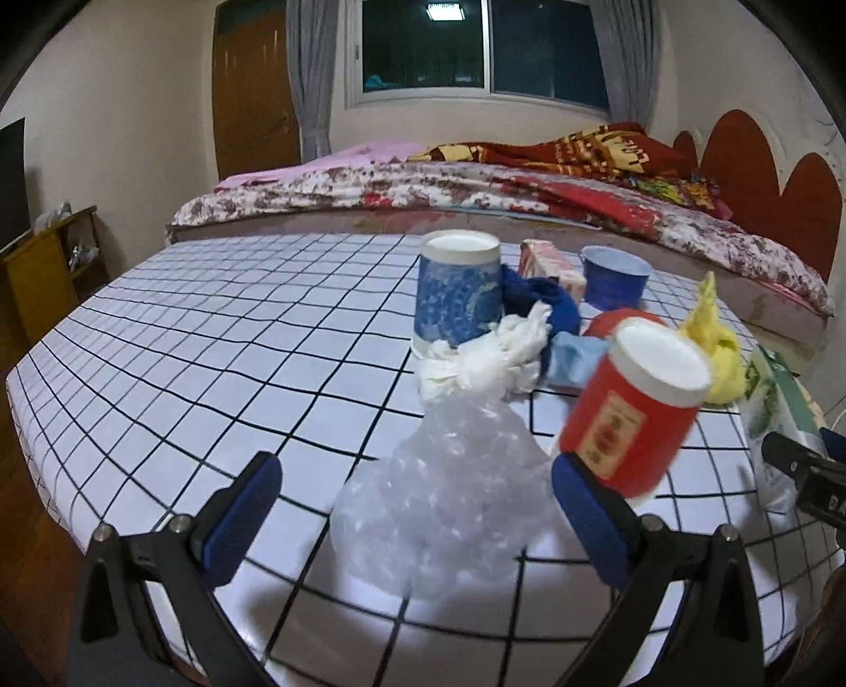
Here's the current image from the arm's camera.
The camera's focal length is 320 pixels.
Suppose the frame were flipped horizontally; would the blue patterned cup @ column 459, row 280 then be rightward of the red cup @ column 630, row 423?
yes
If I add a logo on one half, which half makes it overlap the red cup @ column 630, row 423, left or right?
right
